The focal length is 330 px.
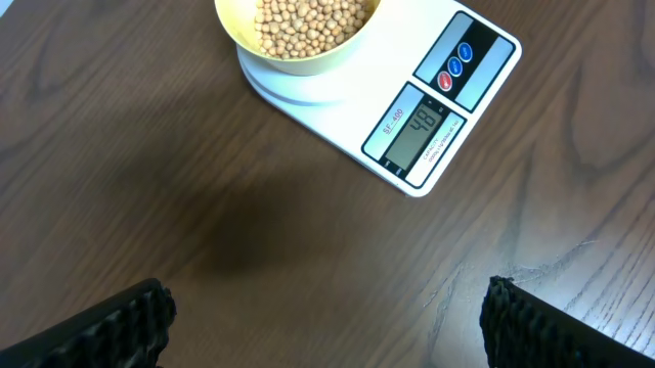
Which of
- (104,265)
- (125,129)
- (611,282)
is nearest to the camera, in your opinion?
(611,282)

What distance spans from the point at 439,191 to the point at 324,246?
0.101 metres

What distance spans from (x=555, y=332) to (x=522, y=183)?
211 mm

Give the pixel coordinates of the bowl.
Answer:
(268, 63)

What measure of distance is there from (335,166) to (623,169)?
0.218 m

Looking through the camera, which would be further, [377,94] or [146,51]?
[146,51]

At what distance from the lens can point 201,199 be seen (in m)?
0.289

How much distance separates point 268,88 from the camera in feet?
0.870

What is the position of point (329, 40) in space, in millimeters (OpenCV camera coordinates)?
(-1, -106, 244)

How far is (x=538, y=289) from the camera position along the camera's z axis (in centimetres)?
23.9

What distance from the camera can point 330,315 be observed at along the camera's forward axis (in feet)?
0.841

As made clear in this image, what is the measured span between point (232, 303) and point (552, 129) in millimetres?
289

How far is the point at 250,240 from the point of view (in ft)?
0.906

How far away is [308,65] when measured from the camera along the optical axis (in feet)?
0.736

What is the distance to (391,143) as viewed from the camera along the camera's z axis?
0.838 ft

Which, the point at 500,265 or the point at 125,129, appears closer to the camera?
the point at 500,265

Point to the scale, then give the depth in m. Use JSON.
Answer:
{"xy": [409, 123], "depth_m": 0.257}

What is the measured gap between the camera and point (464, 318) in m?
0.243

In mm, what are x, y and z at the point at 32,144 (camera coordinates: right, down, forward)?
(-295, -40, 326)
